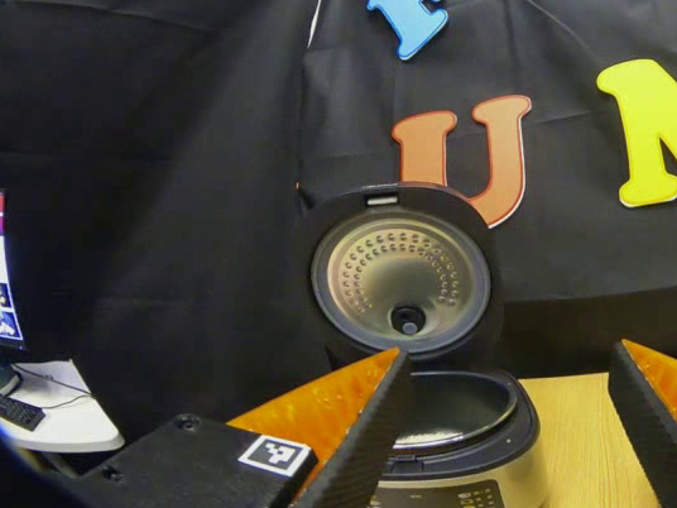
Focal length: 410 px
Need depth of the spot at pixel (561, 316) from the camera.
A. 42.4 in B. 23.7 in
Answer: B.
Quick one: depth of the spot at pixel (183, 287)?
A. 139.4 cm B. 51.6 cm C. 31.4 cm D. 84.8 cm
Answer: D.
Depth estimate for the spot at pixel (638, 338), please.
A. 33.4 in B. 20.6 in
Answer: B.
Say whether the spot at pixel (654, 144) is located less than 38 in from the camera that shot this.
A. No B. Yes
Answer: B.
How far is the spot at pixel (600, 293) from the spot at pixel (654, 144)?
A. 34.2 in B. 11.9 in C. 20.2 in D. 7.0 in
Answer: B.
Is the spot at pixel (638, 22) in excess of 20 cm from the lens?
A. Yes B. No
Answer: A.
